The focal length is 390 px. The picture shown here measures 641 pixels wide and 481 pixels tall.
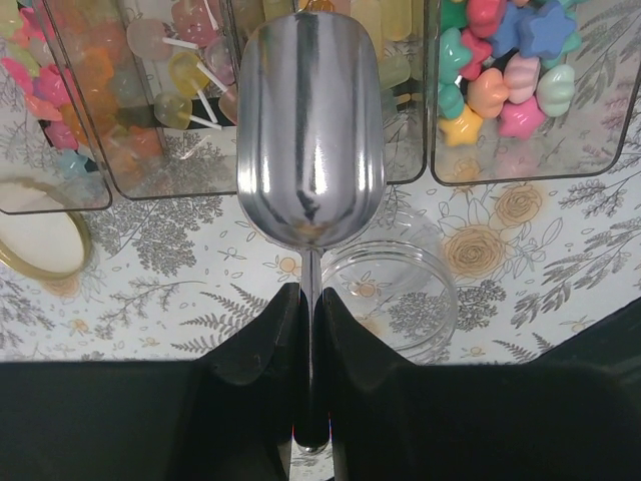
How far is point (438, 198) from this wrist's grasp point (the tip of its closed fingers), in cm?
13.4

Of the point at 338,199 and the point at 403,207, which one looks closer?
the point at 338,199

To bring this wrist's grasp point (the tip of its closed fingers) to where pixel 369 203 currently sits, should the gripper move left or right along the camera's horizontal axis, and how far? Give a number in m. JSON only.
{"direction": "right", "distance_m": 0.020}

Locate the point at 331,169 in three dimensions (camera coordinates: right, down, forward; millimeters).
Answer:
(6, -24, 125)

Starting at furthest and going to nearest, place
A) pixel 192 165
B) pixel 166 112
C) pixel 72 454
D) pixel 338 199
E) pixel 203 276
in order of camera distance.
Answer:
1. pixel 203 276
2. pixel 192 165
3. pixel 166 112
4. pixel 338 199
5. pixel 72 454

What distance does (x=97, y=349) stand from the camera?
0.36 m

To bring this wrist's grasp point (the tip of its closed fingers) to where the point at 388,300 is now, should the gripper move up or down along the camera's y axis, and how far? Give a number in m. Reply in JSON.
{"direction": "down", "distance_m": 0.023}

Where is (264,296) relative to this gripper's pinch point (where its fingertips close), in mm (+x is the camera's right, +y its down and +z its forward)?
(-36, 22, 155)

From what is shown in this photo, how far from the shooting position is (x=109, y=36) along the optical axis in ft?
0.66

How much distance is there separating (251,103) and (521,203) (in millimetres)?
187

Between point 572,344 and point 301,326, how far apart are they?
10.52 inches

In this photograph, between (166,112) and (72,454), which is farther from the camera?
(166,112)

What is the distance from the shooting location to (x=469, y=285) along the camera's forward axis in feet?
0.91

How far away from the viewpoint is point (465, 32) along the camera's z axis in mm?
181

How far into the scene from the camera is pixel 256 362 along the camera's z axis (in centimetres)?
7.5

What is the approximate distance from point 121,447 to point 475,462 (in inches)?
1.06

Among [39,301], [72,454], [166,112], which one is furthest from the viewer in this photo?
[39,301]

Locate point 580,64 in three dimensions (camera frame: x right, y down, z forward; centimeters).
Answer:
(13.8, -9.2, 20.0)

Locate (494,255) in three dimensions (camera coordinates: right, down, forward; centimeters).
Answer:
(12.2, 0.7, 26.2)

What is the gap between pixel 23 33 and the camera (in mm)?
218

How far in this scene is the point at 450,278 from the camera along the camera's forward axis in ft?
0.90

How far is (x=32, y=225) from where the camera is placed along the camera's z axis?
0.30 metres

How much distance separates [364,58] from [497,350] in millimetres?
259

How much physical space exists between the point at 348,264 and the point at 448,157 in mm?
97

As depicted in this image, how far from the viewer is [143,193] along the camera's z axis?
0.682 ft

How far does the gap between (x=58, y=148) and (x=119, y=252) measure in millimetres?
84

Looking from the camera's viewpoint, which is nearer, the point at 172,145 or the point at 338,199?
the point at 338,199
